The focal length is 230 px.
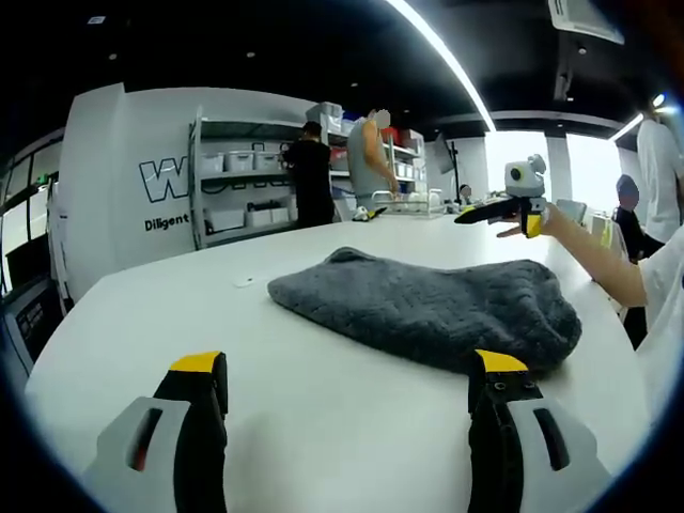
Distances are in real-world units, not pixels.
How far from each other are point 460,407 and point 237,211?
2.474m

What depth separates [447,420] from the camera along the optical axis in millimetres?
103

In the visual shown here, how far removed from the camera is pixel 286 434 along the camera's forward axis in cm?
10.3

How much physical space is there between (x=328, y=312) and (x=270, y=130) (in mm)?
2715

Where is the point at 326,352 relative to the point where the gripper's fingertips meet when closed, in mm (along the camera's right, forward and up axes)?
(-15, 67, -36)

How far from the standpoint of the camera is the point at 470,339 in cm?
14.1

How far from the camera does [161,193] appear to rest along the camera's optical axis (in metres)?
1.751

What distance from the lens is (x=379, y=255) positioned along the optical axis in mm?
514

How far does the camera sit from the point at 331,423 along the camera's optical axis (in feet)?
0.372

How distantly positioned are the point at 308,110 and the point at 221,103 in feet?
4.031

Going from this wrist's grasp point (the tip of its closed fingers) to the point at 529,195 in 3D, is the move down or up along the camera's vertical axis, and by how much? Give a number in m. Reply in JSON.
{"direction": "up", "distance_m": 0.155}

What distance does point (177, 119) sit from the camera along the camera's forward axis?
1678 millimetres

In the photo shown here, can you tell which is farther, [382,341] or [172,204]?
[172,204]

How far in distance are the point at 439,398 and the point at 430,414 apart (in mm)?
16

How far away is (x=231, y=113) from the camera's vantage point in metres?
2.155

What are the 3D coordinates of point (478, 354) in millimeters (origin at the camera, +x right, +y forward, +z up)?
(63, 88, -47)

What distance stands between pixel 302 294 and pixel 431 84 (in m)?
4.368

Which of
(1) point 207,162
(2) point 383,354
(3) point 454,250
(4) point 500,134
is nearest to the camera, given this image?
(2) point 383,354

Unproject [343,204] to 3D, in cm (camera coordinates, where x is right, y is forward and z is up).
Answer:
(-3.7, 282.7, 65.6)

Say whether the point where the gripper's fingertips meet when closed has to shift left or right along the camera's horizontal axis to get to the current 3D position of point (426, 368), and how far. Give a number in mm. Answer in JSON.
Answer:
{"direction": "right", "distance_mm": 66}

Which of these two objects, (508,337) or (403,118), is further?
(403,118)

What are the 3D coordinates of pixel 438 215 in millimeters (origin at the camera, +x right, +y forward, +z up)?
(625, 1434, 279)

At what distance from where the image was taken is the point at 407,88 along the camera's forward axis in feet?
10.274

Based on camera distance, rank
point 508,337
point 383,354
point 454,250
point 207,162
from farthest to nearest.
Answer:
point 207,162, point 454,250, point 383,354, point 508,337

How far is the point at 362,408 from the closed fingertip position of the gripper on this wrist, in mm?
52

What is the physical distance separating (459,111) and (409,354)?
5.799 m

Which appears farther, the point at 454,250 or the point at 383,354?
the point at 454,250
